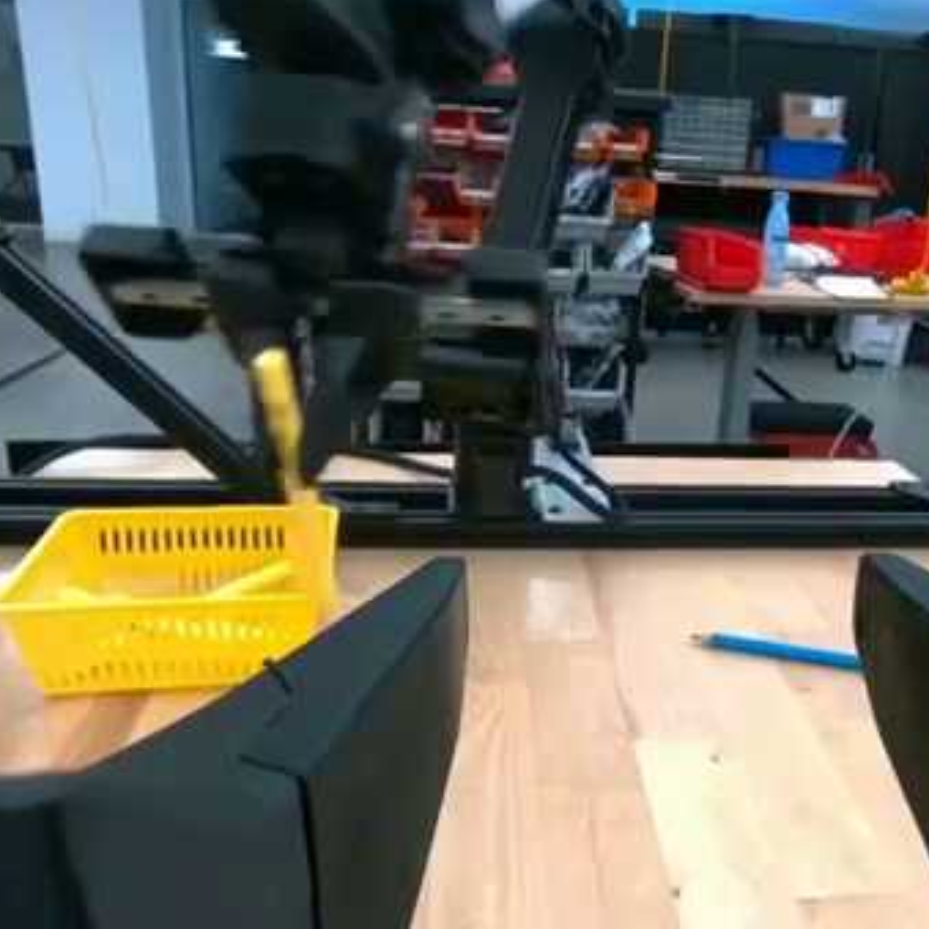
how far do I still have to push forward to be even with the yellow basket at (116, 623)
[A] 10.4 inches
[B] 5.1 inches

A

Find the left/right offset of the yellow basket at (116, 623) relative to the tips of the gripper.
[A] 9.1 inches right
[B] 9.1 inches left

B

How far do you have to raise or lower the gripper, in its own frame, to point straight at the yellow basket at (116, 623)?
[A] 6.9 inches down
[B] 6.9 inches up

A

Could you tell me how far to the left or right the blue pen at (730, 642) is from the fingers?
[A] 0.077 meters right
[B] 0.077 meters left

A

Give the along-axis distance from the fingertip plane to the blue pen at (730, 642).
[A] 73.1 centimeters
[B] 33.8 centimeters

B

